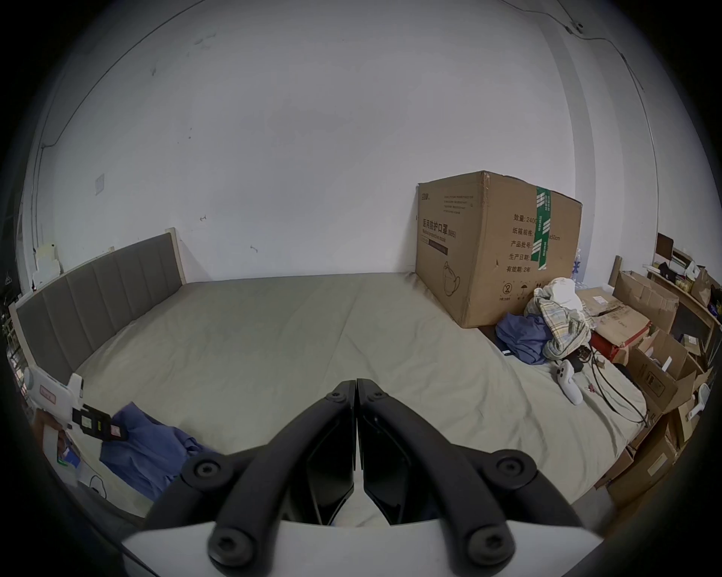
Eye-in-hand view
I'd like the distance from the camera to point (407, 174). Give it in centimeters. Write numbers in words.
One hundred two centimetres.
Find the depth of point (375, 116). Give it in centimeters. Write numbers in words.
Eighty-eight centimetres.
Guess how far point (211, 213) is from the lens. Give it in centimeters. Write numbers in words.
One hundred two centimetres.
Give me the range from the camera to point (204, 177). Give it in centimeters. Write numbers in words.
Ninety-three centimetres.
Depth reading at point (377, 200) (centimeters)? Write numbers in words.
One hundred seven centimetres.
